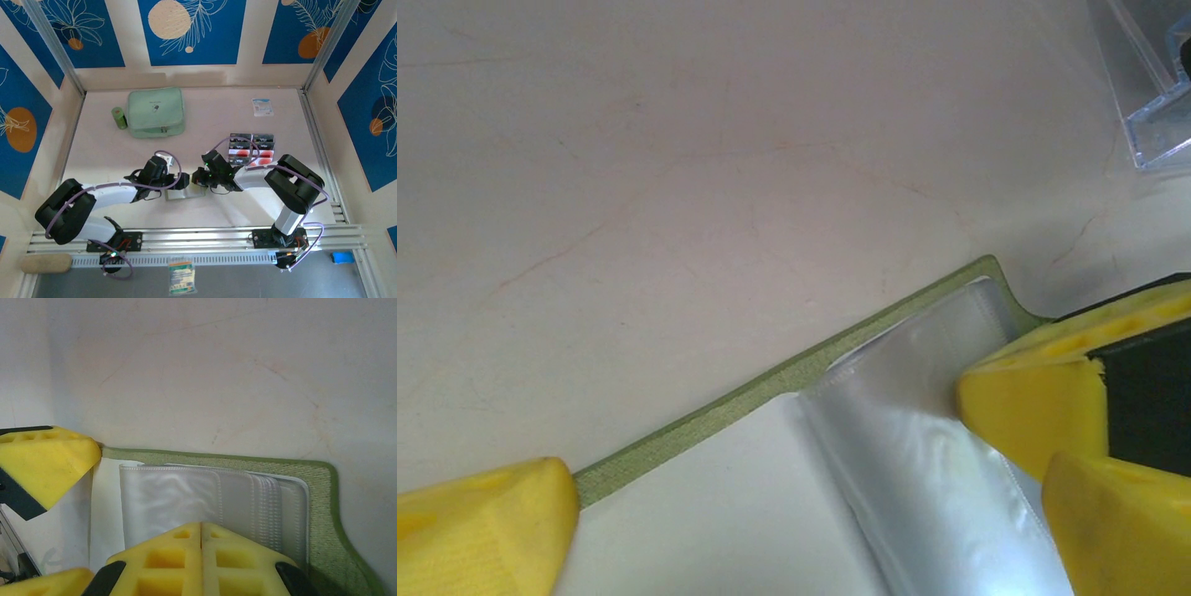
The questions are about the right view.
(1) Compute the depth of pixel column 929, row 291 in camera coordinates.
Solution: 14.5 centimetres
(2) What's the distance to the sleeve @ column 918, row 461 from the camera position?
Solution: 13.3 centimetres
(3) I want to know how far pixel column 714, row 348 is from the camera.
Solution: 11.4 centimetres
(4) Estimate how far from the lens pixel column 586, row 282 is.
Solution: 10.5 centimetres
